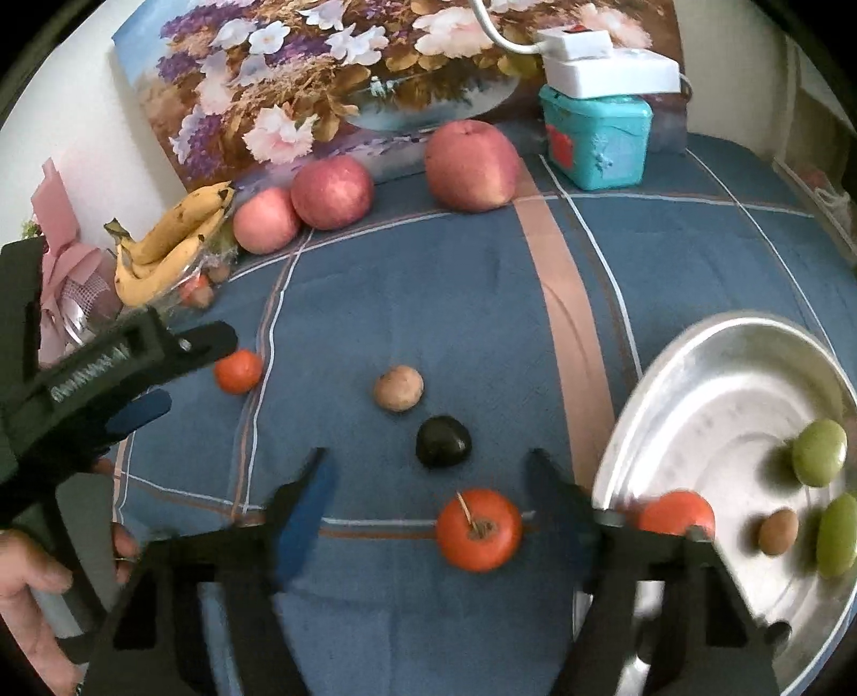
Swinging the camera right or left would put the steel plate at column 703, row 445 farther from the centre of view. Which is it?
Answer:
left
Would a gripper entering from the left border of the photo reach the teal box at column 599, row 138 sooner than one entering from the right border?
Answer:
no
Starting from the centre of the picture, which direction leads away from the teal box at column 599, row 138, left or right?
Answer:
left
